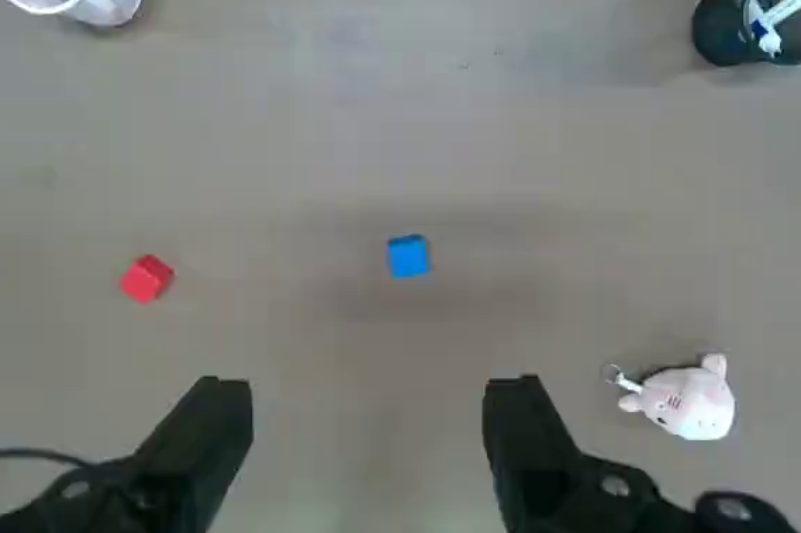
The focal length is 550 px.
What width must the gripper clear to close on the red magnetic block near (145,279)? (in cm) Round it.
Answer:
5 cm.
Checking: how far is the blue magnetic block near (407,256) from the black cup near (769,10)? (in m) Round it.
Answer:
0.40 m.
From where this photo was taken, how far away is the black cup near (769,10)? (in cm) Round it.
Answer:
47 cm.
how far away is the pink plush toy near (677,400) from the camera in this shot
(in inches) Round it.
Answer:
22 in.
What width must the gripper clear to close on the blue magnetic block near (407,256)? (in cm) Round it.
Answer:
5 cm.
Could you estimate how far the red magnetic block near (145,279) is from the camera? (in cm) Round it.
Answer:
57 cm.
